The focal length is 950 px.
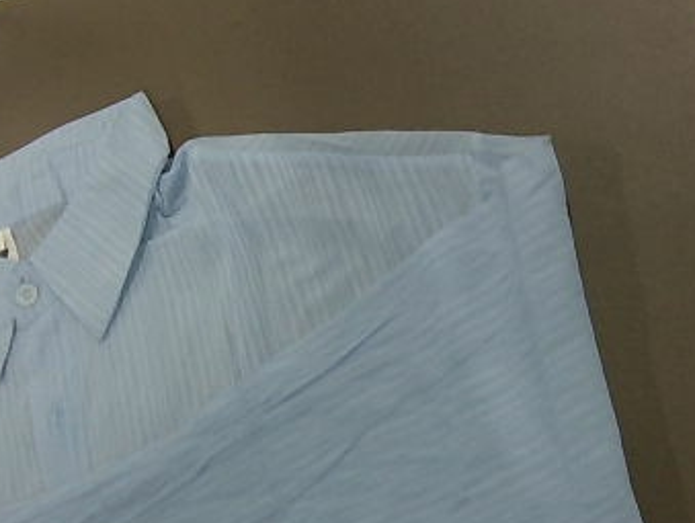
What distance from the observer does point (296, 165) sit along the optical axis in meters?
0.450

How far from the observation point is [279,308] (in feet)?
1.439

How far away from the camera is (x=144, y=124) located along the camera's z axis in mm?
478

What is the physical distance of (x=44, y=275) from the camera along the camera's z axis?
1.639 feet

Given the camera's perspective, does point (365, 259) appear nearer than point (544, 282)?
No

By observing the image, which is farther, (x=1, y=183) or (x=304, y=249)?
(x=1, y=183)

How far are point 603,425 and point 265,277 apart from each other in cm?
17.1

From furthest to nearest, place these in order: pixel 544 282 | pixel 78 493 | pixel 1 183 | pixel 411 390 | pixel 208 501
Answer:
pixel 1 183
pixel 78 493
pixel 208 501
pixel 411 390
pixel 544 282

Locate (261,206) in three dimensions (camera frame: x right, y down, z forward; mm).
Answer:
(-41, -26, 453)

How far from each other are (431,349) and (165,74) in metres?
0.209

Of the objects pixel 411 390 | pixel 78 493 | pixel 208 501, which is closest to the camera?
pixel 411 390

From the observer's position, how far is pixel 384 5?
0.449 m

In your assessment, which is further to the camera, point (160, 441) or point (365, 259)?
point (160, 441)

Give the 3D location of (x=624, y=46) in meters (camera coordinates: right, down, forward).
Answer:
(0.117, -0.091, 0.394)

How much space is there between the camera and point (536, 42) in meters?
0.412

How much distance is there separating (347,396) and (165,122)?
17.7cm

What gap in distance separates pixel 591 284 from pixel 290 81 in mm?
180

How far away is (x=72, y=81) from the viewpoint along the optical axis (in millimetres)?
522

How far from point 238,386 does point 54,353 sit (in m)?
0.111

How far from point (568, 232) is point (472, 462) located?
10.1cm

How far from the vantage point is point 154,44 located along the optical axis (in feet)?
1.650

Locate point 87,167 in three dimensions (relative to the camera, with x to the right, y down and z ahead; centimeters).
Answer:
(-13.5, -4.9, 50.1)

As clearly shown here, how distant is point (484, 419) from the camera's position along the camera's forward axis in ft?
1.259
